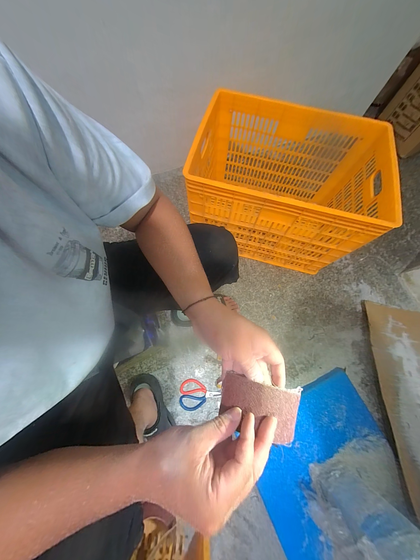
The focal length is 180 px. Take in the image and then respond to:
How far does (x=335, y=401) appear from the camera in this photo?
0.690 meters

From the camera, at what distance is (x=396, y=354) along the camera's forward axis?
0.771 meters

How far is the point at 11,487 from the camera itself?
0.196 metres

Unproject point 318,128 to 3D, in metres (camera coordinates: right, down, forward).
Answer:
(0.431, -0.602, 0.708)

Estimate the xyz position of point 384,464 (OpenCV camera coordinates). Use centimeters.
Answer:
(61.5, 65.0, 63.0)

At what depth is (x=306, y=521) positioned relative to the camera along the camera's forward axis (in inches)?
22.81

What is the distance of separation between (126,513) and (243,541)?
0.682 m

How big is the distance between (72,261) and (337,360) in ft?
3.216

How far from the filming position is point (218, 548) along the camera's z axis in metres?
0.594

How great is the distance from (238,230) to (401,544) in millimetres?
897

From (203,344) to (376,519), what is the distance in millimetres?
646

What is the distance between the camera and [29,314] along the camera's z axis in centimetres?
21.0

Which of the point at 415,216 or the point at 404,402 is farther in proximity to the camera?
the point at 415,216

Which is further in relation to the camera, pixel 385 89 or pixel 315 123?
pixel 385 89

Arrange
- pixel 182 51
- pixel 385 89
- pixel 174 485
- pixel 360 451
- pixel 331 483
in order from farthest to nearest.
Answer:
1. pixel 385 89
2. pixel 360 451
3. pixel 331 483
4. pixel 182 51
5. pixel 174 485

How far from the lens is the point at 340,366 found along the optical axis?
2.501 feet

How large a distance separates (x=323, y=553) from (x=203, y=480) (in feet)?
2.835

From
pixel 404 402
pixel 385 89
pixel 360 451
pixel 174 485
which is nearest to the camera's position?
pixel 174 485

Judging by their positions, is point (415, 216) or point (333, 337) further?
point (415, 216)

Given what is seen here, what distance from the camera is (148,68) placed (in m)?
0.616

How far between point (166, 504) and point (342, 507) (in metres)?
0.718

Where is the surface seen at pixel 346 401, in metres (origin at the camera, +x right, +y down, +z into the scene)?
(0.529, 0.470, 0.691)

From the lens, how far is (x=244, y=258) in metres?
0.917
